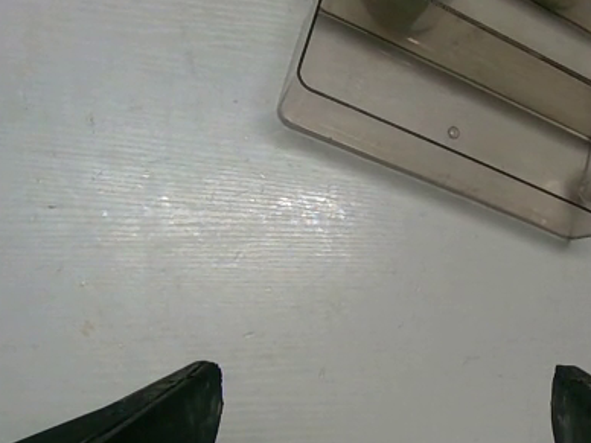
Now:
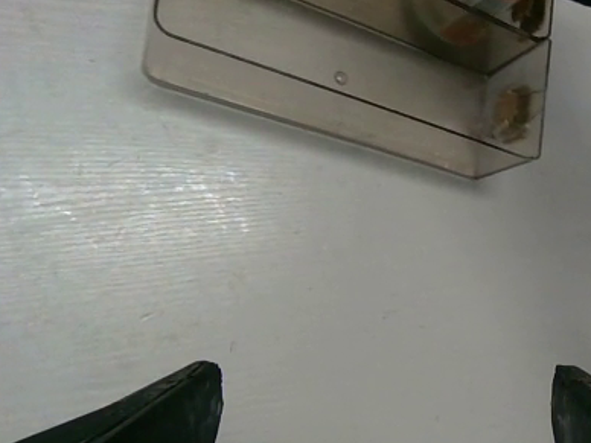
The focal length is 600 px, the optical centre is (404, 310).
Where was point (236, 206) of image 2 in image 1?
[342, 242]
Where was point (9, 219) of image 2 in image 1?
[148, 235]
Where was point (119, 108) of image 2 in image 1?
[253, 145]
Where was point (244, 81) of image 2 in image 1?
[365, 129]
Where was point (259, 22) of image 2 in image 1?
[385, 76]
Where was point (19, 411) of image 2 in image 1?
hidden
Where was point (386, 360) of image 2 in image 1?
[461, 403]
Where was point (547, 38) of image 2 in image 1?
out of view
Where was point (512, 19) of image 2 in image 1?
out of view
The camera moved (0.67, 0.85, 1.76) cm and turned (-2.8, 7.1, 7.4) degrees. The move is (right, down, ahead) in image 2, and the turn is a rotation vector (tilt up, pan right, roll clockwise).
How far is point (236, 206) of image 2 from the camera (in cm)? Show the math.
Same point in image 1: (342, 242)
Lens distortion: small
Without the rotation = (342, 242) rotated by (2.8, -7.1, -7.4) degrees = (255, 224)
Parallax in x = 255 - 236 = 19 px
Pixels from centre = 255 - 404 = -149 px
Depth = (focal length · move right - pixels from centre · move ahead) / parallax = (600 · 0.67 - (-149) · 1.76) / 19 = (402 - (-262.24)) / 19 = 664.24 / 19 = 35.0 cm
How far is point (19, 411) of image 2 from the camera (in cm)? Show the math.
Same point in image 1: hidden, so can't triangulate
Estimated depth ≈ 29.0 cm
